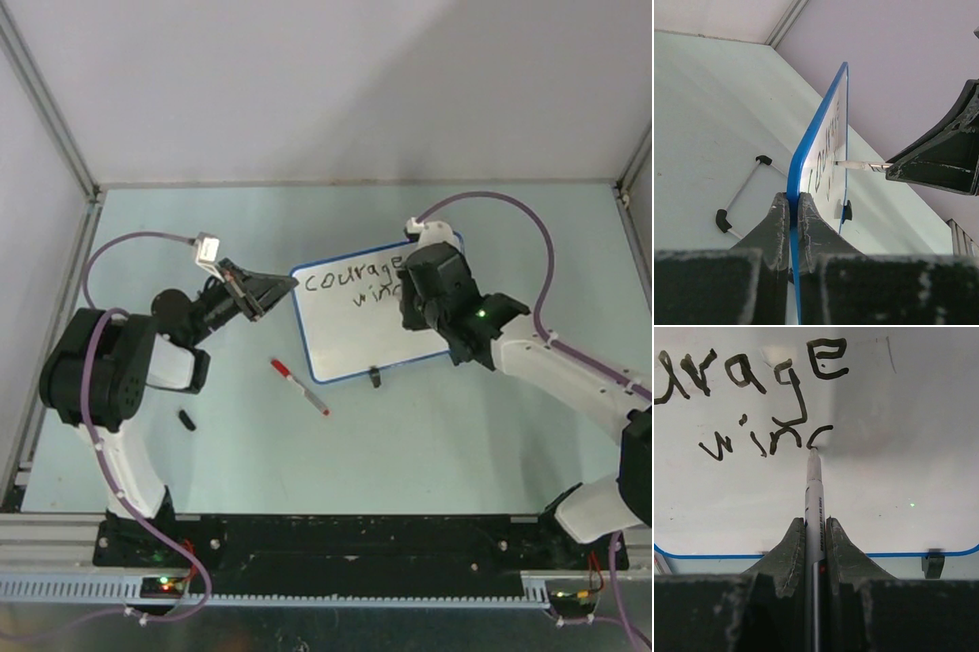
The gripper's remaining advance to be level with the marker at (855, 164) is 5 inches.
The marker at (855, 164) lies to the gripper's right.
